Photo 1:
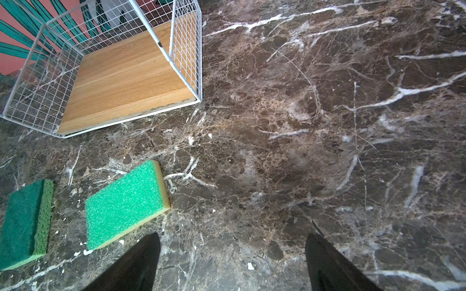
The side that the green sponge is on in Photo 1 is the left.
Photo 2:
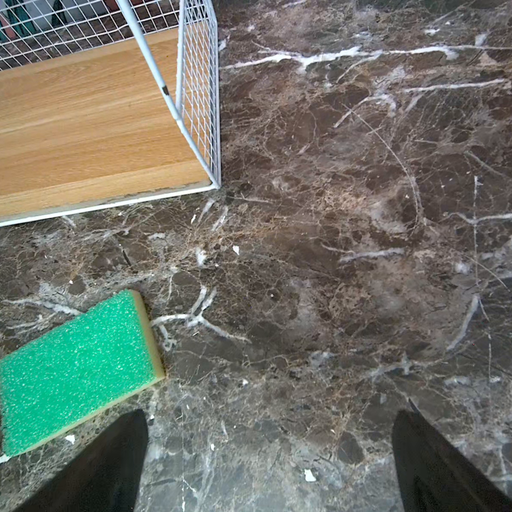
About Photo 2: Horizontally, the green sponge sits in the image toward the left.
